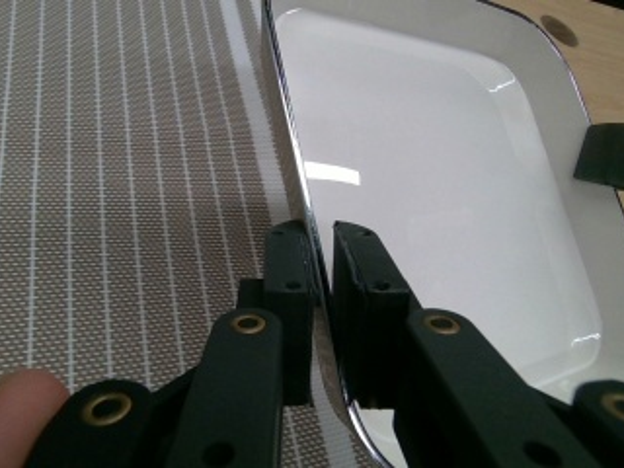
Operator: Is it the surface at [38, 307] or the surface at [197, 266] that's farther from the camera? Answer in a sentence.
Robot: I'd go with the surface at [197, 266].
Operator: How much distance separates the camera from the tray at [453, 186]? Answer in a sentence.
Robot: That's 6.6 in.
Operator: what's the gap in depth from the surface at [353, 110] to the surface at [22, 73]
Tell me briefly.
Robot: Around 1.2 in, I think.
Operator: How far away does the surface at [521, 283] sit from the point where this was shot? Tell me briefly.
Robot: Approximately 6.5 in.
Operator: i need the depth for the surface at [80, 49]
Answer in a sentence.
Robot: It's 8.2 in away.
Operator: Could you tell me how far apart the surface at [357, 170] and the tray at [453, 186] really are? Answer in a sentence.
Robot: The distance is about 1.9 in.
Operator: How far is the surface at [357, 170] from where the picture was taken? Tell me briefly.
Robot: 5.6 in from the camera.
